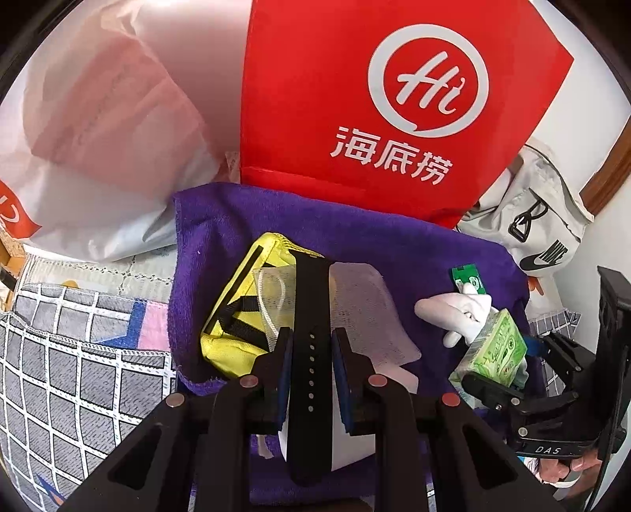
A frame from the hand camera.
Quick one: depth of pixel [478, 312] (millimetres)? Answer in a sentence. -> It's 163 mm away.
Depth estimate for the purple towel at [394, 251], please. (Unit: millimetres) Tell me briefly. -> 216 mm, roughly.
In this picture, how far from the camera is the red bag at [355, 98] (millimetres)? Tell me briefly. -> Approximately 118 mm.
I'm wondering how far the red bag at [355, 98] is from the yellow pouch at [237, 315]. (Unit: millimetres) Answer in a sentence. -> That's roughly 152 mm.
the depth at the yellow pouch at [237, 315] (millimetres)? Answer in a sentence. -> It's 141 mm away.
